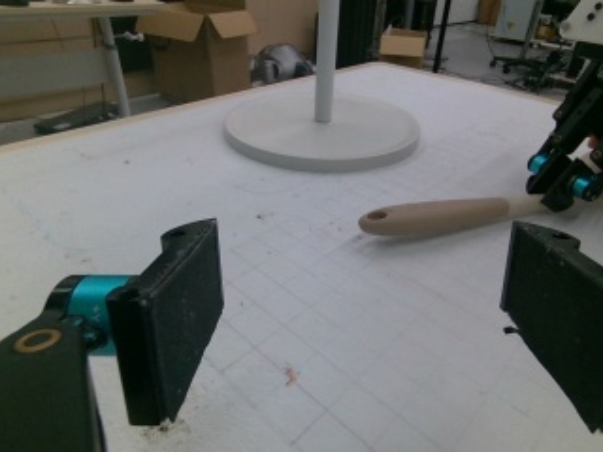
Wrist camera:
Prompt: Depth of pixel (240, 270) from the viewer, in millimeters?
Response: 251 mm

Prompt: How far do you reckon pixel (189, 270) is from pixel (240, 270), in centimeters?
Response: 17.0 cm

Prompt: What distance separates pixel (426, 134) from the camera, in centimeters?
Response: 44.4 cm

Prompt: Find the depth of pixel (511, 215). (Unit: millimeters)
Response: 300 mm

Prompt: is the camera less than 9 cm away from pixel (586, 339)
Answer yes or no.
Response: yes

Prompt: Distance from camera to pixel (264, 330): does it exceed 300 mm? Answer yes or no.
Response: no

